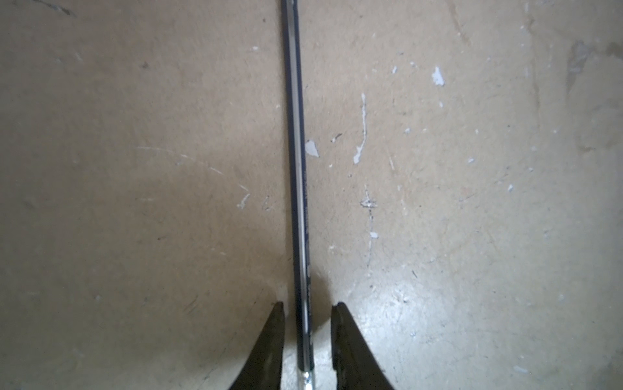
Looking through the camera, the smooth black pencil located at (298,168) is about ten centimetres away.
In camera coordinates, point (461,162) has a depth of eleven centimetres.
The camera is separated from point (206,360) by nine centimetres.
